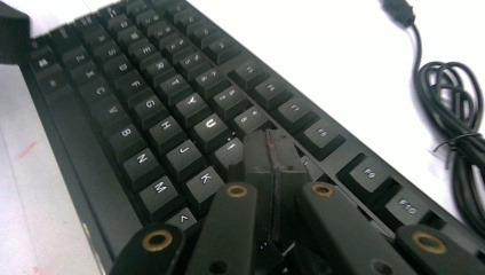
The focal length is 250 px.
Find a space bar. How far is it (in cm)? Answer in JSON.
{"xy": [114, 215], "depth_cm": 10.9}
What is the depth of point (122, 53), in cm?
16.3
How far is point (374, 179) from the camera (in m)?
0.11
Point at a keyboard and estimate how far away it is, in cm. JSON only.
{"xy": [153, 93], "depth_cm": 14.3}
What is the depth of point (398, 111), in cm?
15.6
